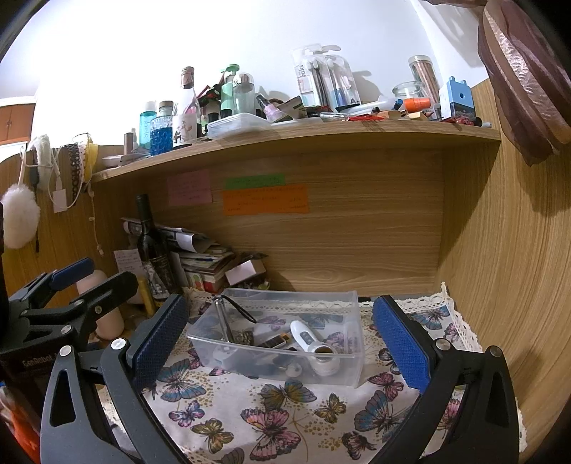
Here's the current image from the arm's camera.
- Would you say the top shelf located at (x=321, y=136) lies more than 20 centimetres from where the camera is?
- yes
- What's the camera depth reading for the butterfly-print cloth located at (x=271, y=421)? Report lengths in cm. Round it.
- around 21 centimetres
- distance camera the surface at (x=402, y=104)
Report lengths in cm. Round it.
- around 22 centimetres
